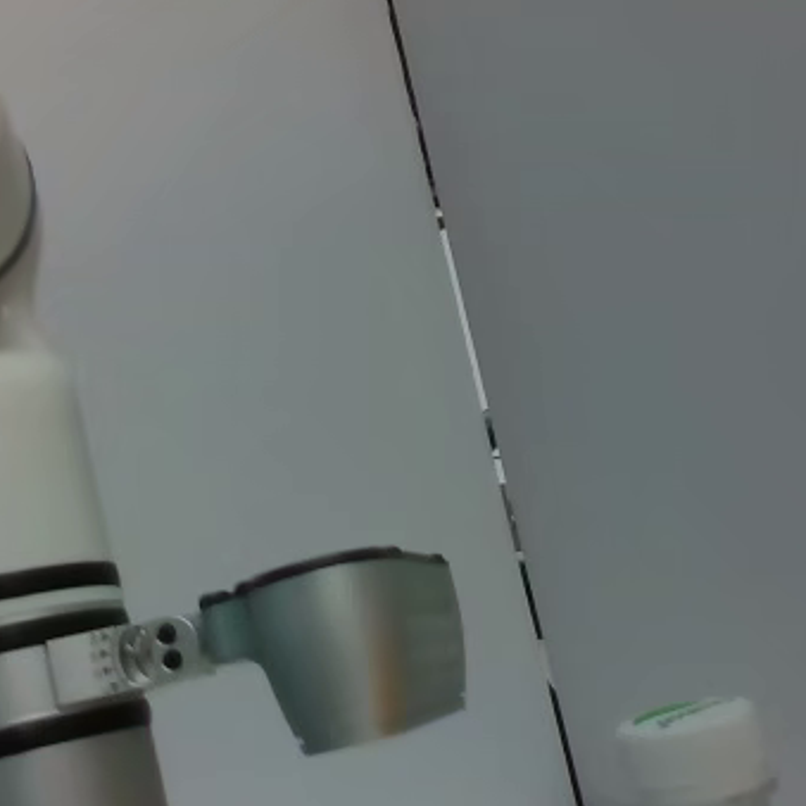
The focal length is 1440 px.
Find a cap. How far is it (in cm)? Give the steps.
Pixel: (693, 754)
Endpoints: (629, 769), (762, 736)
Apparent size = √((762 - 629)² + (769 - 736)²) = 137 px
Actual size ≈ 3.0 cm
Depth = focal length · actual size / apparent size = 1440 · 3.0 / 137 = 31.5 cm
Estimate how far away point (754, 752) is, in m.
0.317
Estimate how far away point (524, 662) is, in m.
0.928
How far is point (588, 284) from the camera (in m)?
0.788
